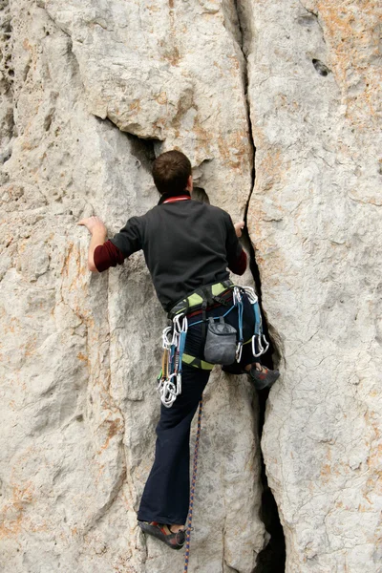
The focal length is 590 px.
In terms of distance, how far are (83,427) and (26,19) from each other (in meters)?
2.92

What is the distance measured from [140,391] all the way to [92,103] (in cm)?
193

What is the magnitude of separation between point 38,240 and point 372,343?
2.32 meters

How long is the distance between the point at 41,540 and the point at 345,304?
245cm

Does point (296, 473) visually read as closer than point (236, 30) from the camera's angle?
Yes

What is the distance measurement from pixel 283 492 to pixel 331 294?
4.36ft

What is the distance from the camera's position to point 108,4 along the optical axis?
406 centimetres

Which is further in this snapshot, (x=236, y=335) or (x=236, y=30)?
(x=236, y=30)

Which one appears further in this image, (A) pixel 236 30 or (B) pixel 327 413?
(A) pixel 236 30

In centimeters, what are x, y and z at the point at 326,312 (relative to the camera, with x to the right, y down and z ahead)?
(90, 17, 389)

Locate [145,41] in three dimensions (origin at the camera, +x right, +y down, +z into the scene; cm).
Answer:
(-32, -172, 411)

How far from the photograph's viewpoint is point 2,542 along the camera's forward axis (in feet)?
12.1

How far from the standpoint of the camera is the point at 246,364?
3.83m

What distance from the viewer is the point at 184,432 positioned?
11.5ft

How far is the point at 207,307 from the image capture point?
3.38 m

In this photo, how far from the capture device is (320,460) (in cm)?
376

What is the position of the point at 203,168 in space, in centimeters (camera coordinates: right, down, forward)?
(9, -83, 412)

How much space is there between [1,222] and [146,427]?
1.73m

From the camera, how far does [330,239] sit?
12.9 feet

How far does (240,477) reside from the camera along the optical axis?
12.9ft

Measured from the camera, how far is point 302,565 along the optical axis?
368cm
